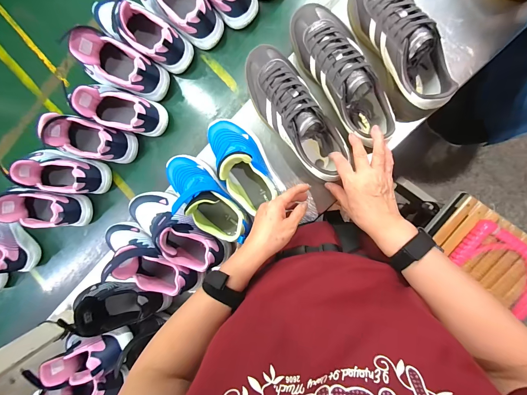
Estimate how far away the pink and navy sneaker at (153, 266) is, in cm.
52.5
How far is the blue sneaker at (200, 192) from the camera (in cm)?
50.0
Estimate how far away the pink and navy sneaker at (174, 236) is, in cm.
51.6
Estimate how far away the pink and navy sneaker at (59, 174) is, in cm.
58.1
